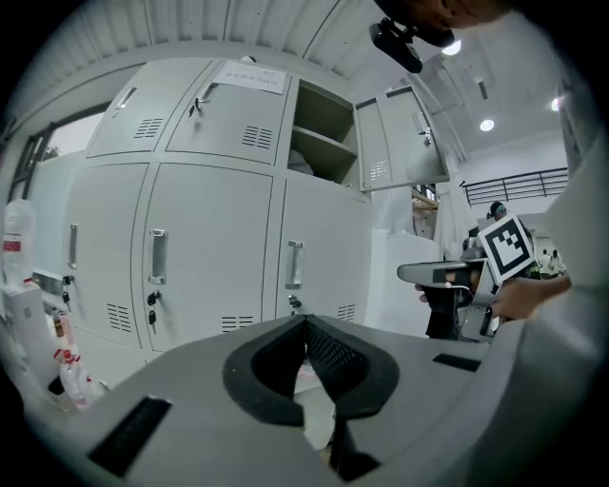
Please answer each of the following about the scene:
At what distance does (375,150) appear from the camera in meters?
0.40

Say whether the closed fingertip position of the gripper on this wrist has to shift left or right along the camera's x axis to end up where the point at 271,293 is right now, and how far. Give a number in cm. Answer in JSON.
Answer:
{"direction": "left", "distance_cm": 7.9}

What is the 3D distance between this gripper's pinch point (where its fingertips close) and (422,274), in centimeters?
17.1

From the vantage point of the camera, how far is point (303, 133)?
411 millimetres

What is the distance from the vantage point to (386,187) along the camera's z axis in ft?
1.23

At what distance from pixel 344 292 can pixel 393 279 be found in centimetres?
17.1

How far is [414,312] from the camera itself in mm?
491

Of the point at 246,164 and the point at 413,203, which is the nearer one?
the point at 246,164

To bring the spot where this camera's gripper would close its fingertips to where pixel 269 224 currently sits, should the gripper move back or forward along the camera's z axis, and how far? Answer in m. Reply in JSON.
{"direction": "forward", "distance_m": 0.198}

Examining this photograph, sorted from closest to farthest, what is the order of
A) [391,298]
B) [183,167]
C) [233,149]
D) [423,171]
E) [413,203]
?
[183,167] < [233,149] < [423,171] < [391,298] < [413,203]

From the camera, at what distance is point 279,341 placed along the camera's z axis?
0.07 meters

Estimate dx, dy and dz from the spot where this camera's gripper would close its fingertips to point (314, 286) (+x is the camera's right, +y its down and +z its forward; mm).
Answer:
(18, 51, 233)

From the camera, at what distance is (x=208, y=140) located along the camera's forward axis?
0.25m

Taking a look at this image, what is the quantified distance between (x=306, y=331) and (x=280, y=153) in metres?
0.37

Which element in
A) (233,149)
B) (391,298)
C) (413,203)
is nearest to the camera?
(233,149)

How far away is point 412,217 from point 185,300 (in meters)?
1.00

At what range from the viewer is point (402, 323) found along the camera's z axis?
451 millimetres

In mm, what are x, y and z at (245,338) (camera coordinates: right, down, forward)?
(-32, 52, 69)

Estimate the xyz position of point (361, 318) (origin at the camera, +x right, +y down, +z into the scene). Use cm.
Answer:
(18.2, 23.6, 41.3)

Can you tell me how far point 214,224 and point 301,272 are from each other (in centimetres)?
21.5

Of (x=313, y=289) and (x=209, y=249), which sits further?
(x=313, y=289)

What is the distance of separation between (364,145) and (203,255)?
589 mm

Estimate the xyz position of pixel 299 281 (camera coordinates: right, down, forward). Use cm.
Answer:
(-1.1, 8.6, 32.9)

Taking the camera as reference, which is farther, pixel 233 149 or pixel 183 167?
pixel 233 149

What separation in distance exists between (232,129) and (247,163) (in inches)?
4.13

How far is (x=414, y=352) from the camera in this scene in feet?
0.15

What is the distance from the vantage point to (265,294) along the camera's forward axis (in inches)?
11.82
